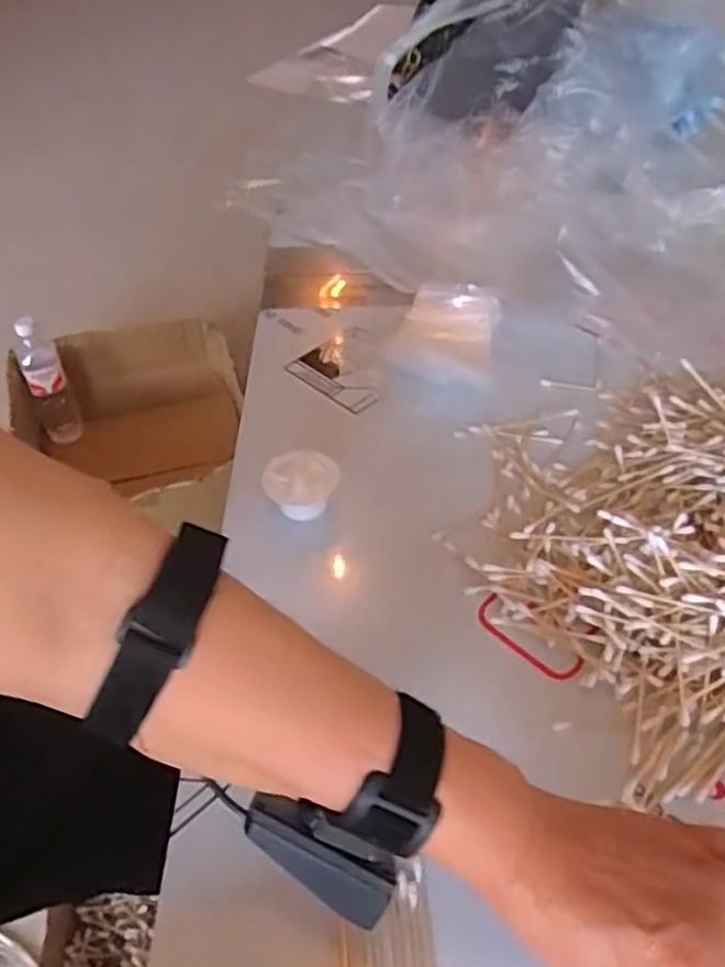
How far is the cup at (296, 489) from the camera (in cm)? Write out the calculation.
Edge pixels: (261, 481), (339, 481)
Real size ≈ 5.8 cm
Apparent size = 339 − 261 = 78 px
Focal length ≈ 750 px
Distance = focal length × real size ÷ apparent size = 750 × 5.8 ÷ 78 = 55.8 cm
